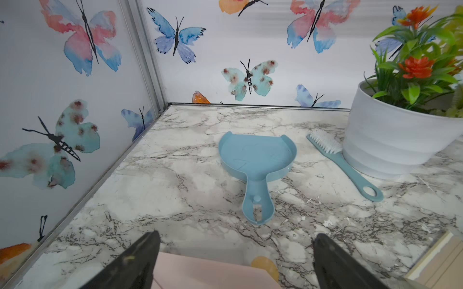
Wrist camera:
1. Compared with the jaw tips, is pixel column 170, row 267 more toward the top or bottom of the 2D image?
bottom
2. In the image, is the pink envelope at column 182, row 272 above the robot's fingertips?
no
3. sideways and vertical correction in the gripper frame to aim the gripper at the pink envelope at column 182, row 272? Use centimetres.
left by 5.4 cm; down by 9.8 cm
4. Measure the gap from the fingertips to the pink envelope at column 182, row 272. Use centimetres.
roughly 11.7 cm
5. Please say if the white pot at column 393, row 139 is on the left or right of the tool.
right
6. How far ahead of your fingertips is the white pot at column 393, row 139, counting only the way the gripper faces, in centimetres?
roughly 12.2 cm
